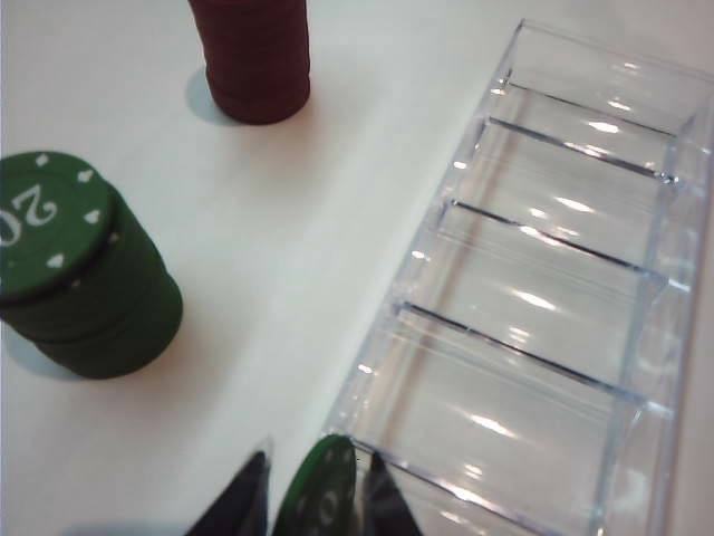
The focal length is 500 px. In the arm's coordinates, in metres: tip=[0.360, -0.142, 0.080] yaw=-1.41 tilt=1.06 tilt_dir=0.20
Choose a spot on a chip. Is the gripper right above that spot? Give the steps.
Chip: pixel (320, 491)
Where the gripper would land: (324, 481)
Offset right in the picture ≈ -0.001 m
Offset up in the picture ≈ -0.002 m
Picture right, in the arm's axes = (cos(yaw), sin(yaw)) = (cos(-1.41), sin(-1.41)) = (0.160, -0.987)
Picture up, in the arm's axes = (-sin(yaw), cos(yaw)) = (0.987, 0.160)
Move = offset right × picture right + offset up × picture up = -0.001 × (0.160, -0.987) + (-0.002) × (0.987, 0.160) = (-0.002, 0.001) m
New position = tip + move = (0.360, -0.142) + (-0.002, 0.001) = (0.358, -0.141) m
Distance to move = √((-0.002)² + 0.001²) = 0.002 m
Lined up (within 0.02 m)? 0.002 < 0.02, so yes
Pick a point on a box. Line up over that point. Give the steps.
Box: pixel (558, 336)
Where the gripper would land: (324, 481)
Offset right in the picture ≈ 0.065 m
Offset up in the picture ≈ 0.049 m
Picture right, in the arm's axes = (cos(yaw), sin(yaw)) = (cos(-1.41), sin(-1.41)) = (0.160, -0.987)
Picture up, in the arm's axes = (-sin(yaw), cos(yaw)) = (0.987, 0.160)
Move = offset right × picture right + offset up × picture up = 0.065 × (0.160, -0.987) + 0.049 × (0.987, 0.160) = (0.059, -0.056) m
New position = tip + move = (0.360, -0.142) + (0.059, -0.056) = (0.419, -0.198) m
Distance to move = √(0.059² + (-0.056)²) = 0.081 m
Lined up before moving (within 0.02 m)? 0.081 ≥ 0.02, so no
